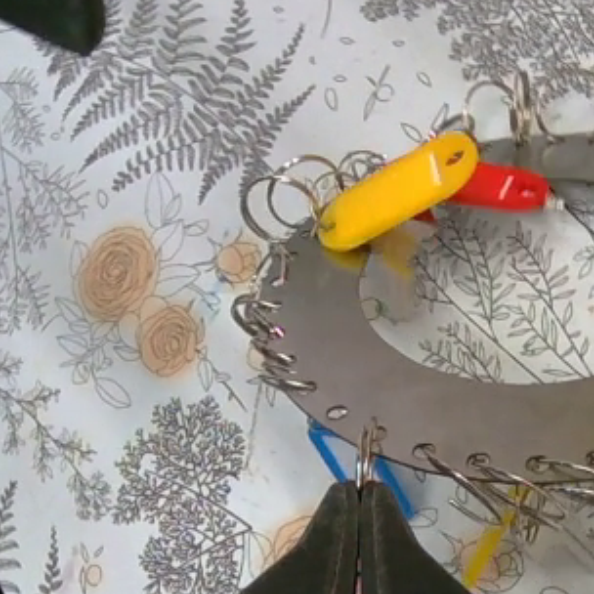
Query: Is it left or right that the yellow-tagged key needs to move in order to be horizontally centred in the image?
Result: Left
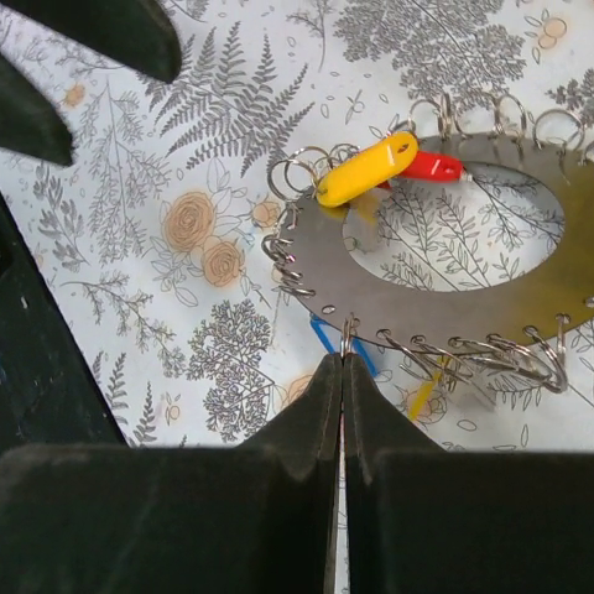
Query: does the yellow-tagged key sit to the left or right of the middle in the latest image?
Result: Right
